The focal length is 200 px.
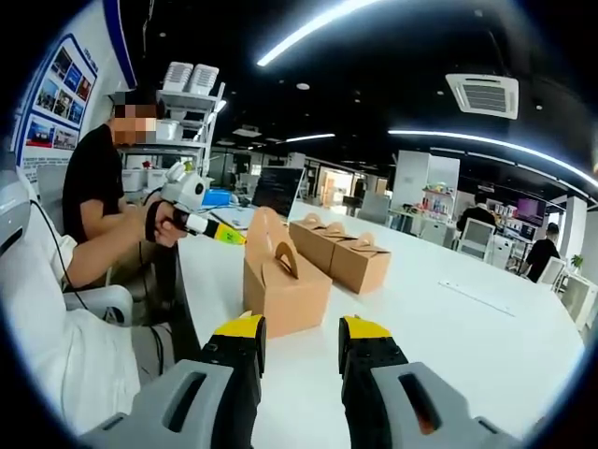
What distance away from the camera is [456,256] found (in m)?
0.74

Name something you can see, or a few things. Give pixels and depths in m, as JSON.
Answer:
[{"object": "white table", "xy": [439, 309], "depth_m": 0.327}]

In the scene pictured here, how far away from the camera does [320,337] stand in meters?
0.25

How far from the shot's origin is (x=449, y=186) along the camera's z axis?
3065 mm

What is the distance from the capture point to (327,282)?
0.828 feet

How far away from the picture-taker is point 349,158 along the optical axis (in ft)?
17.47

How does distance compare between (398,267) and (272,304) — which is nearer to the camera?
(272,304)

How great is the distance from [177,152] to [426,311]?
3040 millimetres

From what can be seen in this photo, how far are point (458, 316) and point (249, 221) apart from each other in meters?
0.78

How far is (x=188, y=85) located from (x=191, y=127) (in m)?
1.44

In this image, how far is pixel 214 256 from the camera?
0.45 m

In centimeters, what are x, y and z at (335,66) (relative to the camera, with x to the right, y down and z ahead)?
(49.0, -229.4, 214.2)

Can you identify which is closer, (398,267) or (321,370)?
(321,370)

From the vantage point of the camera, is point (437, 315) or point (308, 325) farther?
point (437, 315)

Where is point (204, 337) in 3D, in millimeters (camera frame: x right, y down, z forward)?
(-128, 147, 205)

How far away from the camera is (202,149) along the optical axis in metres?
2.15

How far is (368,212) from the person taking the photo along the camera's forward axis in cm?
322.5

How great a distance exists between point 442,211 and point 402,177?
2.02m
